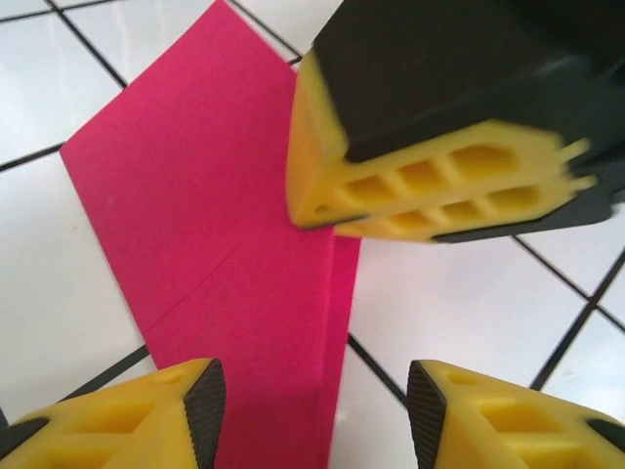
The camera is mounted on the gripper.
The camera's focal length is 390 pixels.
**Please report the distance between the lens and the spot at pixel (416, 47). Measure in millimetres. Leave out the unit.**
64

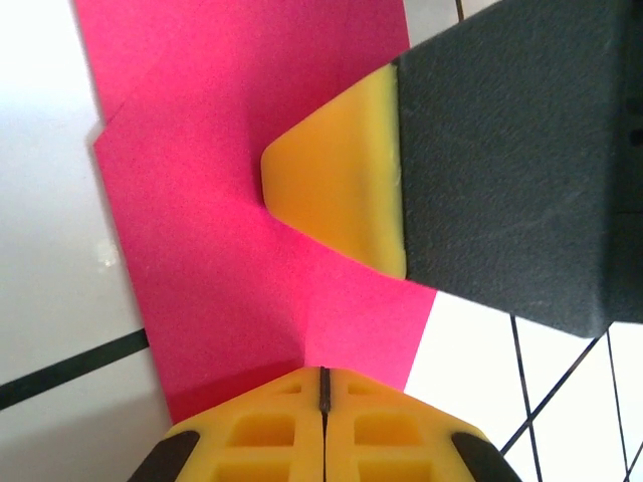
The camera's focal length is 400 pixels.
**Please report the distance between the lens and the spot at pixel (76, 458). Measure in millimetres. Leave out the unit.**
70

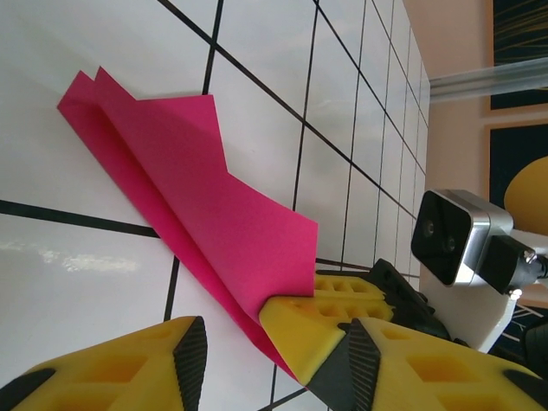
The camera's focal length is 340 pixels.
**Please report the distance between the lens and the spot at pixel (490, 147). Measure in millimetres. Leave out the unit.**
695

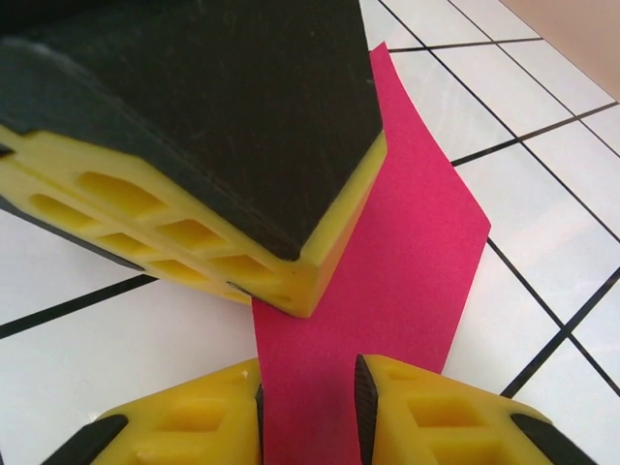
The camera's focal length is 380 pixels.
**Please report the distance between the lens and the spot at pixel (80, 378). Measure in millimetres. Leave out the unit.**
104

